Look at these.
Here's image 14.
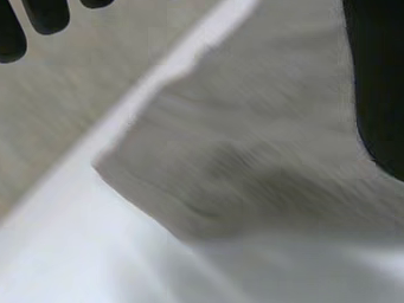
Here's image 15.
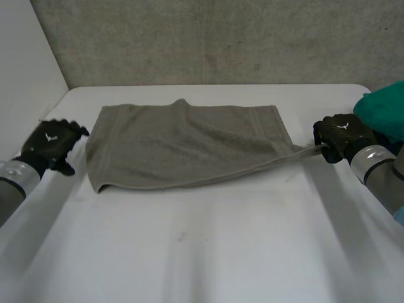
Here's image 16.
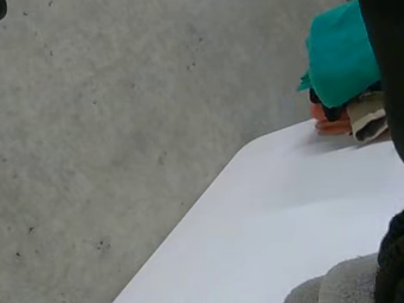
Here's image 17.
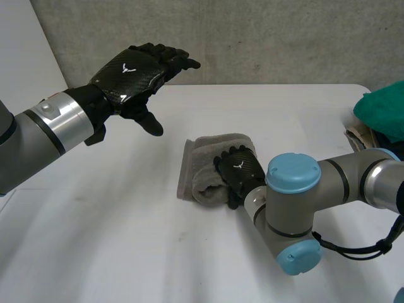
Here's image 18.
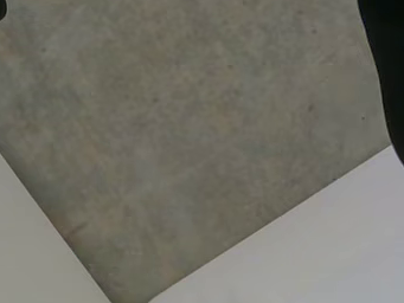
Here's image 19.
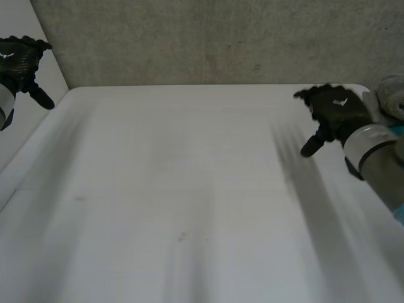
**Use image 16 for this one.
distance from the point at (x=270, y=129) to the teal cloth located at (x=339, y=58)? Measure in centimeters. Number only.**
50

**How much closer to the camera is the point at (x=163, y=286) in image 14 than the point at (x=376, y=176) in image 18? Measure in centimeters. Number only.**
30

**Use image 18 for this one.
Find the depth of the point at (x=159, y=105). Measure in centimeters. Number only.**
63

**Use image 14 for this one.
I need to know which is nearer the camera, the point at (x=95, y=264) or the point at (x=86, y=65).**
point at (x=95, y=264)

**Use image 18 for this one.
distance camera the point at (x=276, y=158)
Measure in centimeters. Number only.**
68

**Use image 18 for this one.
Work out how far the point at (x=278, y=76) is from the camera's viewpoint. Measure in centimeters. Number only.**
65

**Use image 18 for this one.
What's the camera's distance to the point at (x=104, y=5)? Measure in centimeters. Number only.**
58

